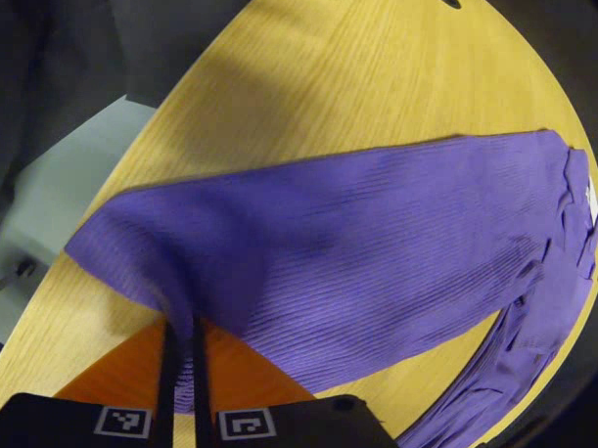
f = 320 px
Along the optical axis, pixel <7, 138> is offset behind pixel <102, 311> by 0.264 m.
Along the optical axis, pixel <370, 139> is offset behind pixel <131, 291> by 0.054 m.
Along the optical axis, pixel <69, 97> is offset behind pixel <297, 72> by 0.366 m.
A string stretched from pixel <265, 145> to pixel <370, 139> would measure 0.063 m.
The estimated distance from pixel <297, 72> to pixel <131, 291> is 0.147 m.
